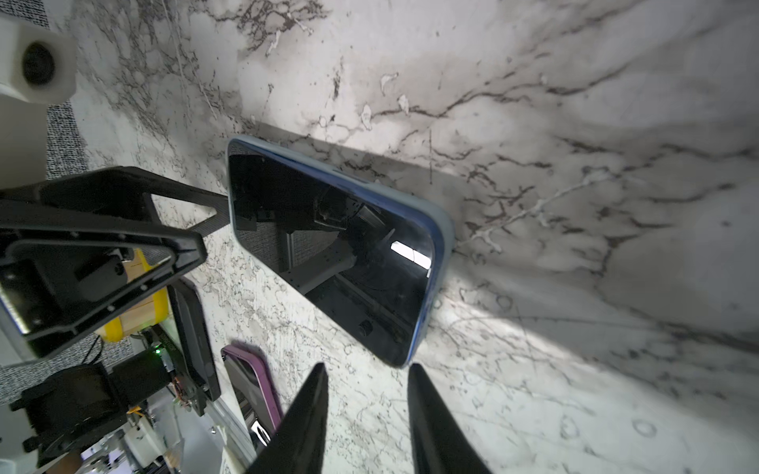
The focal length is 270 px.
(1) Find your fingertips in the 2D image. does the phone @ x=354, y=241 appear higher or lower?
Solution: higher
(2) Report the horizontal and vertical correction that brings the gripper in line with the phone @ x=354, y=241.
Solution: 5 mm left; 30 mm up
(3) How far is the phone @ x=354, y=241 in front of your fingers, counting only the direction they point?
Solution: 41 mm
